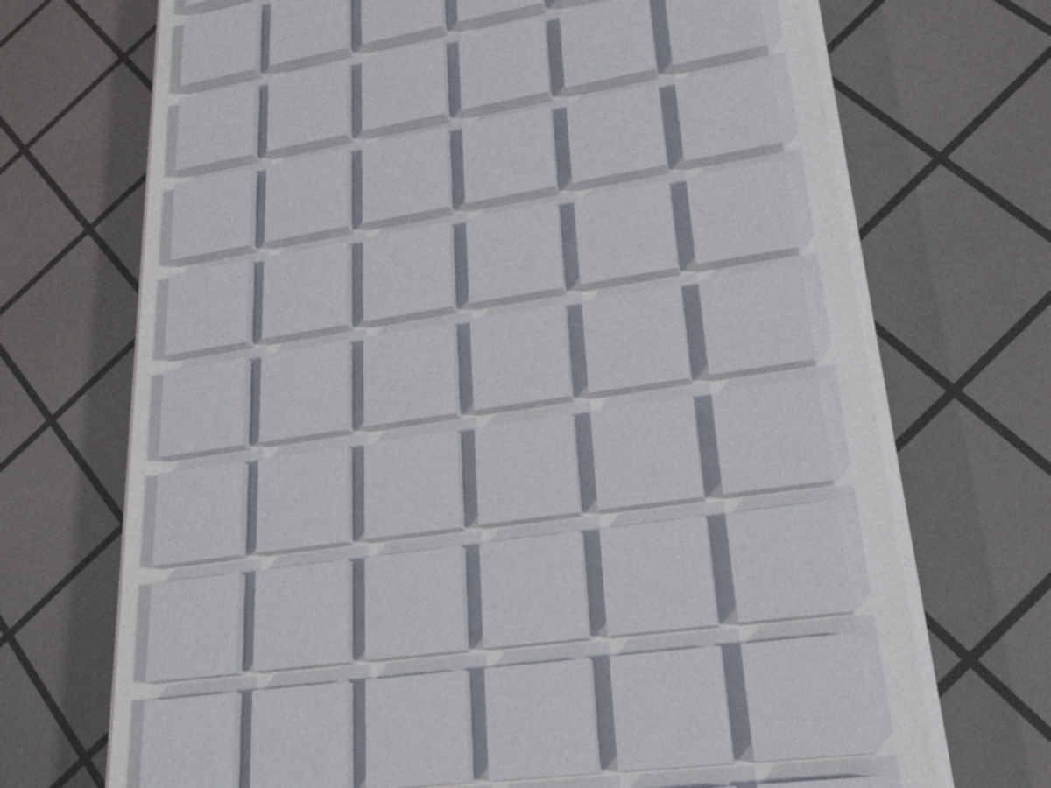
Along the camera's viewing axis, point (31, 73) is 27.1 centimetres out.
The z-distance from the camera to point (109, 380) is 23.6 centimetres.
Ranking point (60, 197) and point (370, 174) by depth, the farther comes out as point (60, 197).
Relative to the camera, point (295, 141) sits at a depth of 22.2 centimetres.
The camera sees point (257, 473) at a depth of 20.4 centimetres.
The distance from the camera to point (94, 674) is 21.6 centimetres.
